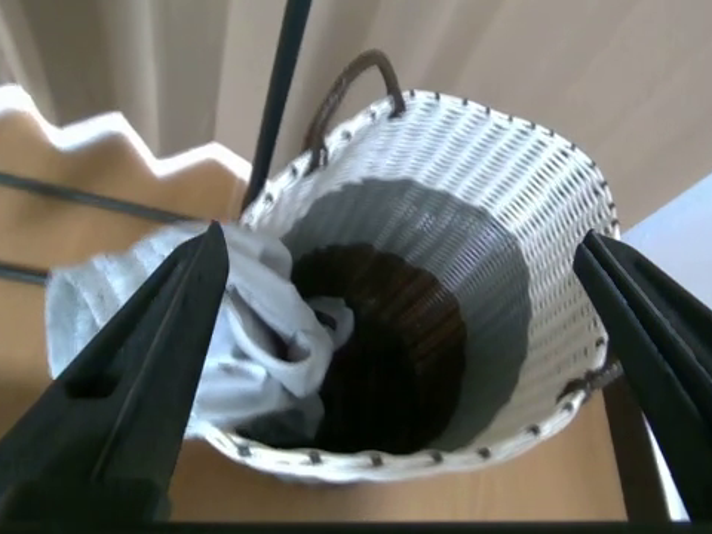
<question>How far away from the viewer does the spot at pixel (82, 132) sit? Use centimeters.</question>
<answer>85.1</answer>
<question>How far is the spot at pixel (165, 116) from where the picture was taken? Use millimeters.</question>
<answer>858</answer>
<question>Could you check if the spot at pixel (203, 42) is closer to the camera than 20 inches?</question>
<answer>no</answer>
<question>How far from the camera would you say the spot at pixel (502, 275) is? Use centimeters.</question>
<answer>70.0</answer>
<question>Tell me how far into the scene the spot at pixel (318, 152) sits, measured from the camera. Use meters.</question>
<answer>0.433</answer>
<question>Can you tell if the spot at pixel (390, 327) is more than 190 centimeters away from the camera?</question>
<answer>no</answer>
